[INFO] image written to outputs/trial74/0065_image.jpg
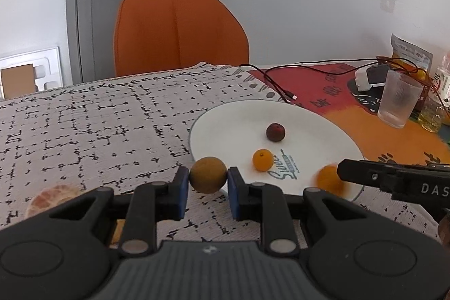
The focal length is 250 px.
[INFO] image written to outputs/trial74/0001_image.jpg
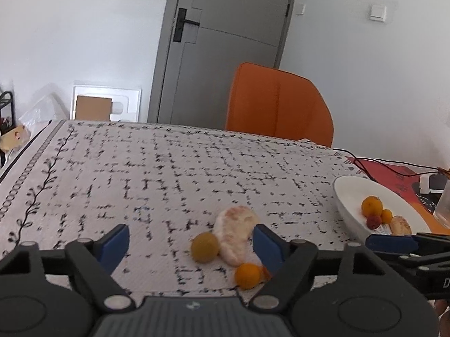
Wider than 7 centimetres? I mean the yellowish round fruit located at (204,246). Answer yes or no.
No.
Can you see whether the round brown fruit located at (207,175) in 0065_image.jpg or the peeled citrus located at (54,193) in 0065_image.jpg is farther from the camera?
The peeled citrus.
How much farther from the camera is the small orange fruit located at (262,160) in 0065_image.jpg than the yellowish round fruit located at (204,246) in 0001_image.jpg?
5.0 centimetres.
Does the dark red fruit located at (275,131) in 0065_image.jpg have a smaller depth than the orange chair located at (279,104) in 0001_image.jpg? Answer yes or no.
Yes.
